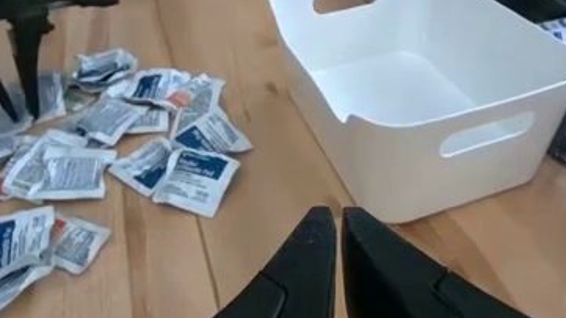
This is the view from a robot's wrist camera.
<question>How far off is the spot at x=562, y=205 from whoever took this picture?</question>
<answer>11.7 inches</answer>
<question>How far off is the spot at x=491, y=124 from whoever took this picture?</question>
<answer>10.2 inches</answer>
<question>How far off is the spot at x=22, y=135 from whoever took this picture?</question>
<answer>15.8 inches</answer>
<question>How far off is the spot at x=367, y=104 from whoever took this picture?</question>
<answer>15.4 inches</answer>
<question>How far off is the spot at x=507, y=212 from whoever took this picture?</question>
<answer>11.8 inches</answer>
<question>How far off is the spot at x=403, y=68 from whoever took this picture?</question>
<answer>16.6 inches</answer>
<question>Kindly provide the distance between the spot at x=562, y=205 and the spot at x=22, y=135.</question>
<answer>15.2 inches</answer>
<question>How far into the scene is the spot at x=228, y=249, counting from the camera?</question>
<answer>11.8 inches</answer>
